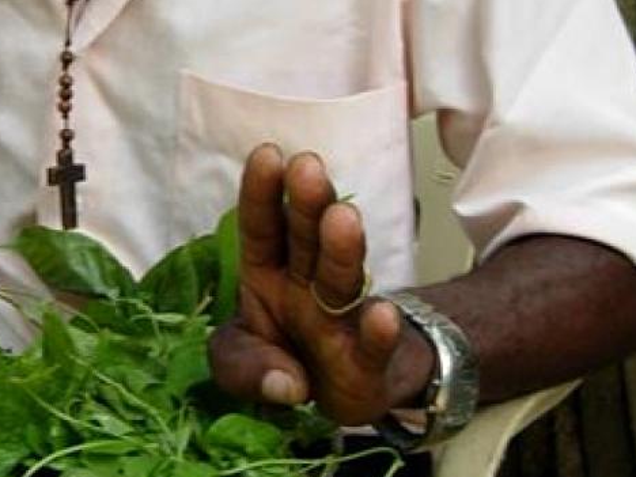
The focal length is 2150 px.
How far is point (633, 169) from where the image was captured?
1.58 m

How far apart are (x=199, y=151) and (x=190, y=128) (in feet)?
0.06

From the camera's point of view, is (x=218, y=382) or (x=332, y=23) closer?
(x=218, y=382)

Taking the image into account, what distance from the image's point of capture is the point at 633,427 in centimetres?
300

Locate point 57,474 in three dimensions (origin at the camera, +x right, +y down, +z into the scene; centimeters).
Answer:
(-16, 15, 134)

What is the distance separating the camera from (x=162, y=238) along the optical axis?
1.75 meters

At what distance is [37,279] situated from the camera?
70.0 inches

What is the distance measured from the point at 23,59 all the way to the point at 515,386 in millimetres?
507

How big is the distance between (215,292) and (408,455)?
0.21 metres

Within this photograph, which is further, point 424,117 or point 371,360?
point 424,117

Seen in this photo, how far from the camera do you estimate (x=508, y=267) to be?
1.56 meters

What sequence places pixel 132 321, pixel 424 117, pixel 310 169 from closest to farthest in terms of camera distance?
pixel 310 169
pixel 132 321
pixel 424 117

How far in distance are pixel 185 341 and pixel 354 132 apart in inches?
11.6

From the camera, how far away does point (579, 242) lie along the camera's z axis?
61.6 inches

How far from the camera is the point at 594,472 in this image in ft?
10.1

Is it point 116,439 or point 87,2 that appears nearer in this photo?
point 116,439

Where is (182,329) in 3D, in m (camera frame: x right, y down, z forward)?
(-0.10, 0.06, 1.52)

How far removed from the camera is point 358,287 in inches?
51.6

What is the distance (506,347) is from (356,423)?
18 centimetres

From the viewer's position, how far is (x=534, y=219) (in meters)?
1.56

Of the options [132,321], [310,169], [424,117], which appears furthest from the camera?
[424,117]

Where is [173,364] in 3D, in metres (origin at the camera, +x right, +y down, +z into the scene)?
(-0.10, 0.09, 1.44)

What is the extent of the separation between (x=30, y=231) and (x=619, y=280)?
437mm
